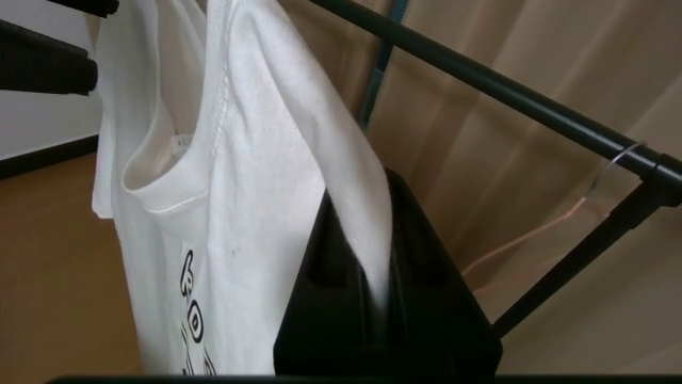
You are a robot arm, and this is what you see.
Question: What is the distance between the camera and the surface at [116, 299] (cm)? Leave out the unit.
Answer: 120.4

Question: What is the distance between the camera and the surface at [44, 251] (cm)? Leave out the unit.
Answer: 125.7

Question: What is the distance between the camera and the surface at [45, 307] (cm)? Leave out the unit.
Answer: 112.7

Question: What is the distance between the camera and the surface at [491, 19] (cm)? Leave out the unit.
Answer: 46.5

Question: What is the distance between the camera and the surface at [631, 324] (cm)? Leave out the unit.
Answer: 57.0

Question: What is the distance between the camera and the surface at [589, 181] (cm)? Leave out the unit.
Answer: 51.1

